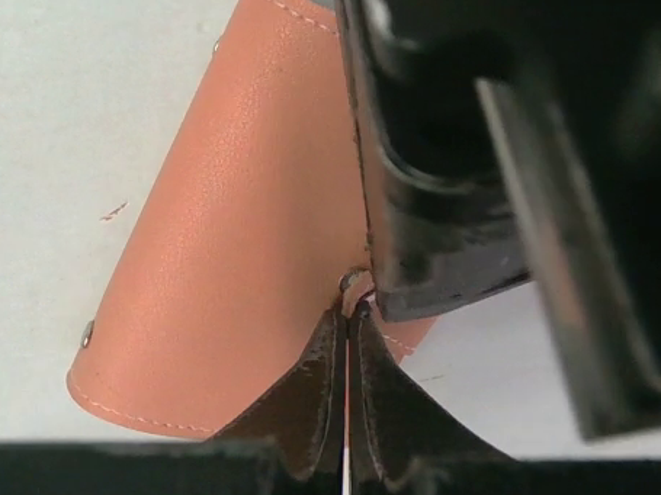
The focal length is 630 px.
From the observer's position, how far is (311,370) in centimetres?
10.3

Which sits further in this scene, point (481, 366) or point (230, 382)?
point (481, 366)

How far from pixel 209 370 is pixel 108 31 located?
7.9 cm

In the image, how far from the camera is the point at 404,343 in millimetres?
166

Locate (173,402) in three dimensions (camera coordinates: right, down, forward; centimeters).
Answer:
(-3.8, 3.8, 15.3)

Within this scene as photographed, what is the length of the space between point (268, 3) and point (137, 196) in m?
0.054

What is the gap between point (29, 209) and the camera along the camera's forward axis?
13.8 centimetres

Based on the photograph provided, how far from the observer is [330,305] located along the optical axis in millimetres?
154

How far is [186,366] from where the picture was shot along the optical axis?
0.491ft

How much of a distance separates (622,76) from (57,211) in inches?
5.23

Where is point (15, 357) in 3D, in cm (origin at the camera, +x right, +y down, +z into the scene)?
(-7.8, 2.7, 15.7)

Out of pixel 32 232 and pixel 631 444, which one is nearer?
pixel 32 232

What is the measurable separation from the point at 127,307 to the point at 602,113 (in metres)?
0.127

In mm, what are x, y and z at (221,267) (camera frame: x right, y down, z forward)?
(-24, 5, 140)

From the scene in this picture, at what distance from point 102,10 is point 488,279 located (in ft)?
0.291

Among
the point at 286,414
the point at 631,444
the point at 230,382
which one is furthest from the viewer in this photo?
the point at 631,444

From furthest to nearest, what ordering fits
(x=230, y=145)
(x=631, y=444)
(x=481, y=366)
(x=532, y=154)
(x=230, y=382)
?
(x=631, y=444), (x=481, y=366), (x=230, y=382), (x=230, y=145), (x=532, y=154)

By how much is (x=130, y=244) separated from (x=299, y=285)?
0.129 feet

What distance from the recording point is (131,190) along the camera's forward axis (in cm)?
14.3

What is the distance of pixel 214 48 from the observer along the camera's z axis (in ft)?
0.430

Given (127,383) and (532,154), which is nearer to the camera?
(532,154)

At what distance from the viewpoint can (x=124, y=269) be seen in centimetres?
14.2

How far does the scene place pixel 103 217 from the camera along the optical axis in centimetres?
14.4
